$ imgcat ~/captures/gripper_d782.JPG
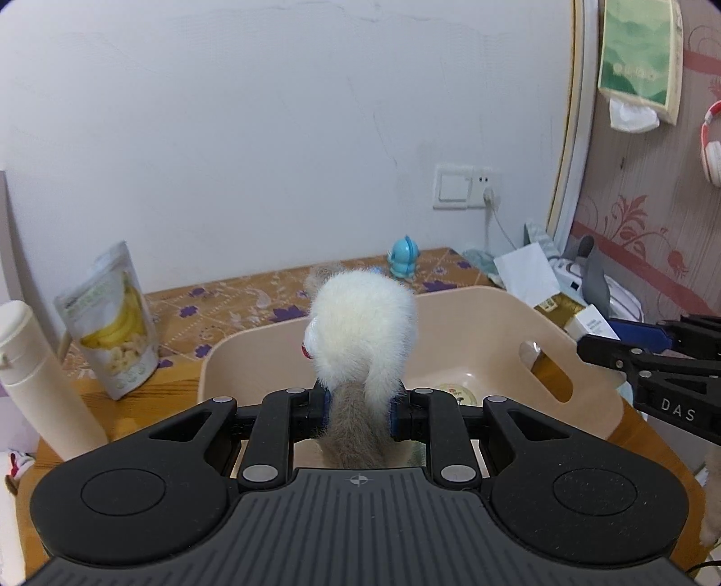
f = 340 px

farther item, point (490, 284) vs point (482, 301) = Point (490, 284).
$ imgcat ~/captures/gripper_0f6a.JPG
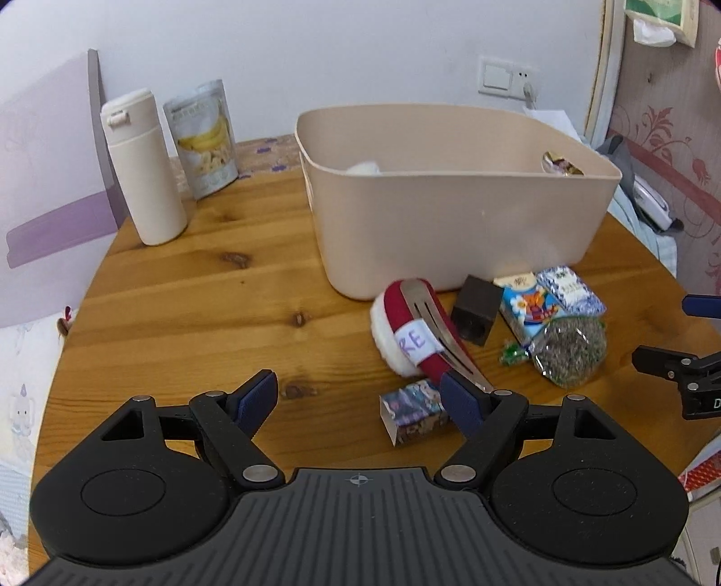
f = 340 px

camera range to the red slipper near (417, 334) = 8.1 inches.
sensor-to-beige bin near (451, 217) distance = 8.4 inches.
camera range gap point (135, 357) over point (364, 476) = 6.9 inches.
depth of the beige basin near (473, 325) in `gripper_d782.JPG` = 13.8 inches.
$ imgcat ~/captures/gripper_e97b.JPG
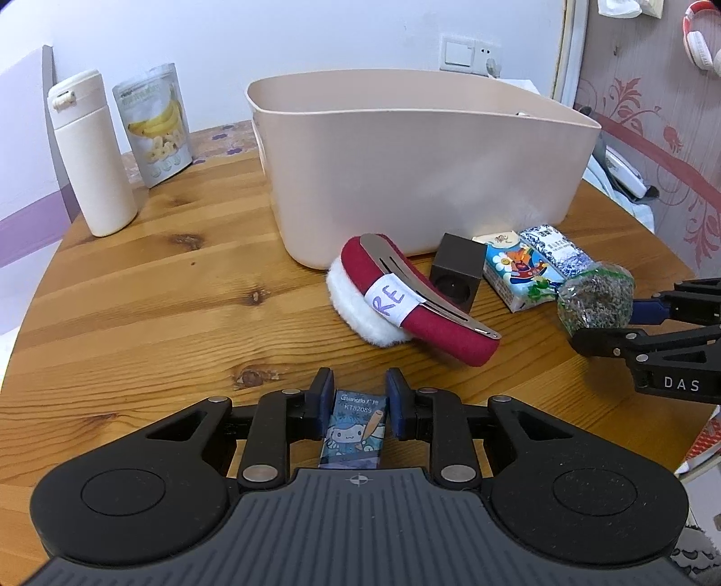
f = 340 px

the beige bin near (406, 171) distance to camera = 7.3 inches.
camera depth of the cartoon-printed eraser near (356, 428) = 4.6 inches.
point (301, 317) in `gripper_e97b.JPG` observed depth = 8.5 inches.
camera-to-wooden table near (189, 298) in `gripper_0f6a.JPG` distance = 11.3 inches.
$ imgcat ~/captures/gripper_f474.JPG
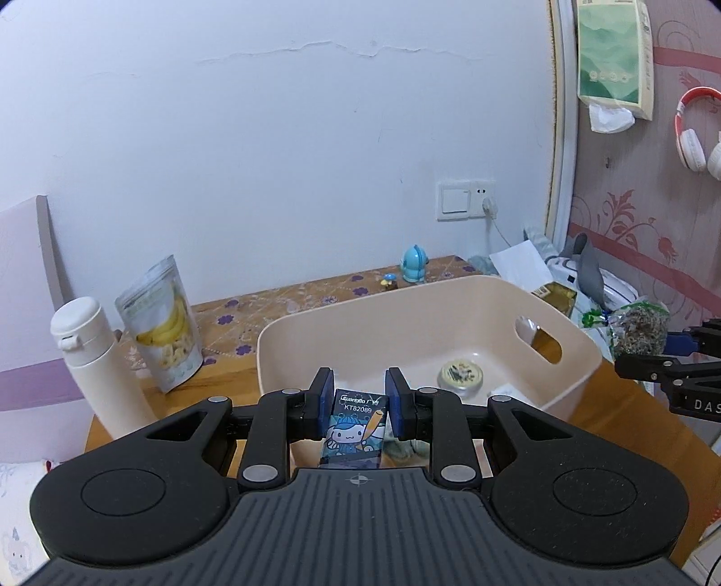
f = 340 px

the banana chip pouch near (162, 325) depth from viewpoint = 15.2 inches.
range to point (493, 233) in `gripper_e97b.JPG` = 9.9 inches.
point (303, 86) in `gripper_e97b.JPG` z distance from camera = 11.7 inches.
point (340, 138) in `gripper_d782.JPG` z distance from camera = 20.0 inches.
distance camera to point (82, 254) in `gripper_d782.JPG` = 16.8 inches.
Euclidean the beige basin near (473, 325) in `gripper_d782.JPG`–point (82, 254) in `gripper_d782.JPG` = 24.0 inches.
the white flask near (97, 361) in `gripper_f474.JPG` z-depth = 9.6 inches.
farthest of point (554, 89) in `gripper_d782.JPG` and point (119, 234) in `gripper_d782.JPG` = Point (554, 89) in `gripper_d782.JPG`.
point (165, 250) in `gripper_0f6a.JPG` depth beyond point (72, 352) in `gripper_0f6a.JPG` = 4.3 inches.
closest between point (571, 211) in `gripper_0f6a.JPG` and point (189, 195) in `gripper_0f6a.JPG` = Point (571, 211) in `gripper_0f6a.JPG`.
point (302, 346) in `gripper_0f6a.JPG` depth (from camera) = 9.9 inches.
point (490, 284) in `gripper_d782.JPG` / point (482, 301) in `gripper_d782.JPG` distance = 10.6 inches.
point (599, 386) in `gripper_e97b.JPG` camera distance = 6.8 inches.
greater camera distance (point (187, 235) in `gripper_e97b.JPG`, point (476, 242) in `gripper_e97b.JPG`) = Point (187, 235) in `gripper_e97b.JPG`.
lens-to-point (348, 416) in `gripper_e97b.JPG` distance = 4.7 inches.
